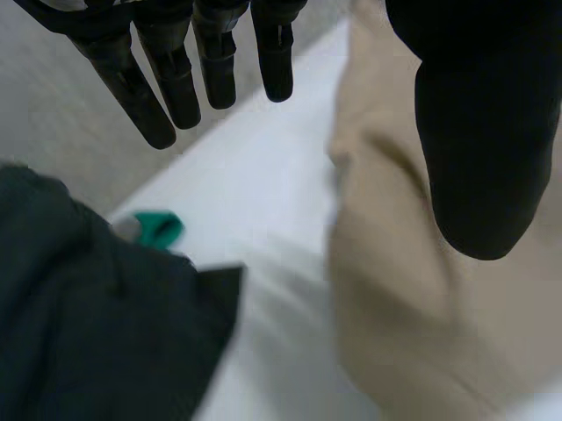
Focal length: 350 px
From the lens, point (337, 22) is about 0.860 m away.
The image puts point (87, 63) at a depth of 0.580 m.
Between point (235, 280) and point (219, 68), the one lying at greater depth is point (235, 280).
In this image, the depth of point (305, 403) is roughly 0.209 m.
